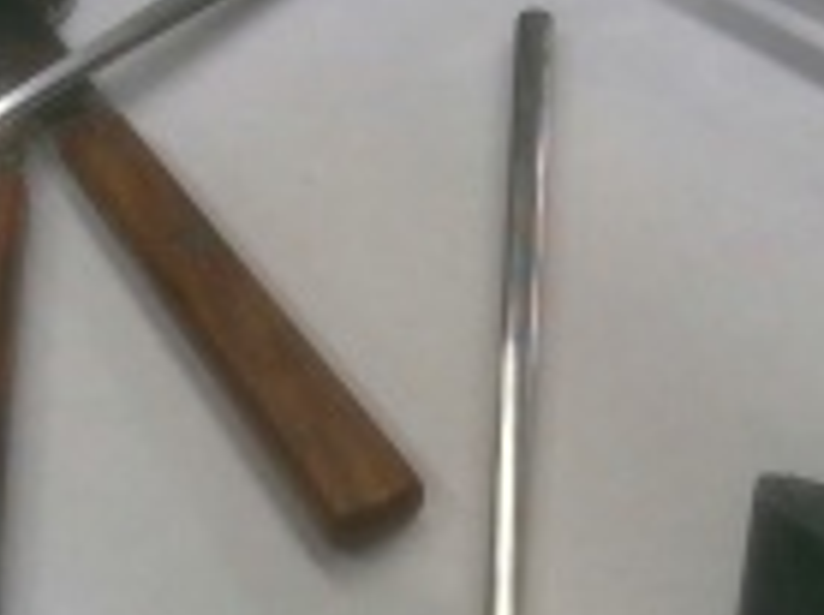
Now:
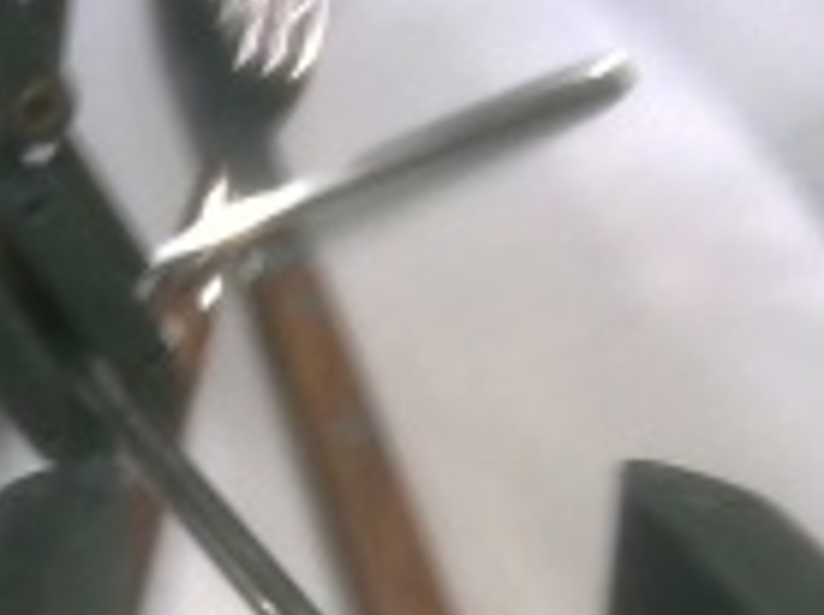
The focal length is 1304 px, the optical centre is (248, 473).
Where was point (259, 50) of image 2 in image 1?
out of view
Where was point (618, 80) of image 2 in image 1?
out of view
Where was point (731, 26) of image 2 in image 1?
out of view
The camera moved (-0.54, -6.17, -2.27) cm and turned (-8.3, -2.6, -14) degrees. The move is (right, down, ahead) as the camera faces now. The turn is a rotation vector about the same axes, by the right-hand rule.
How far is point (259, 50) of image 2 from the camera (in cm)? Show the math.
Same point in image 1: out of view, so can't triangulate
Estimated depth ≈ 27.4 cm
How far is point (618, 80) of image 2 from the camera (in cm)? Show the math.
Same point in image 1: out of view, so can't triangulate
Estimated depth ≈ 26.8 cm
